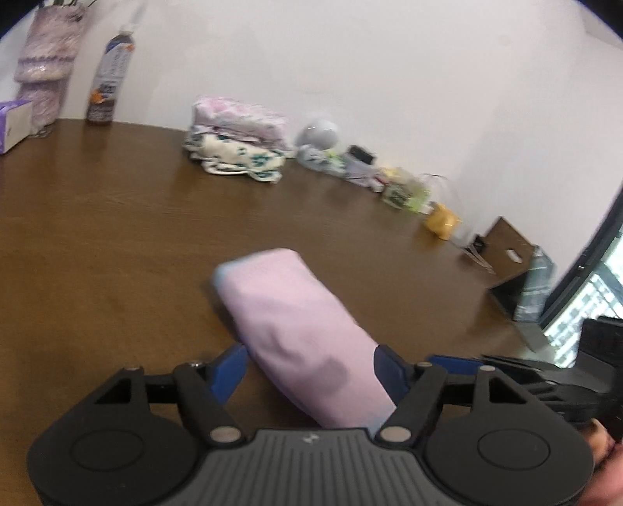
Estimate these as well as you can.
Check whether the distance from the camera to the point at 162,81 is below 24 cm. no
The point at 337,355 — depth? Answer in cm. 19.2 cm
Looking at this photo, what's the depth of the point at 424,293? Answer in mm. 441 mm
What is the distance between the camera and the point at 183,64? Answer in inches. 17.3 in
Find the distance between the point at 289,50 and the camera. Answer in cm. 51.4 cm
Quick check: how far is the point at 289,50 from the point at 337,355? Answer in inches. 26.6 in
